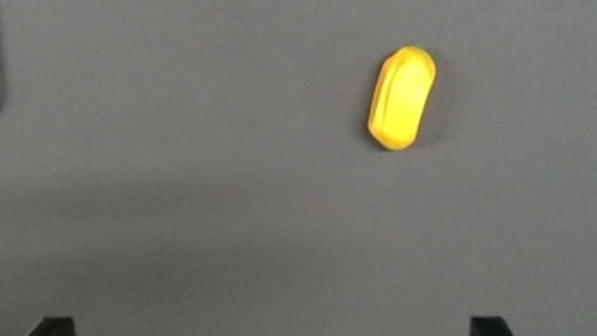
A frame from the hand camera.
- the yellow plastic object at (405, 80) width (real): 4 cm.
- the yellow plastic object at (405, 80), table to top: 5 cm.
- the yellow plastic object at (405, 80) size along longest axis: 8 cm.
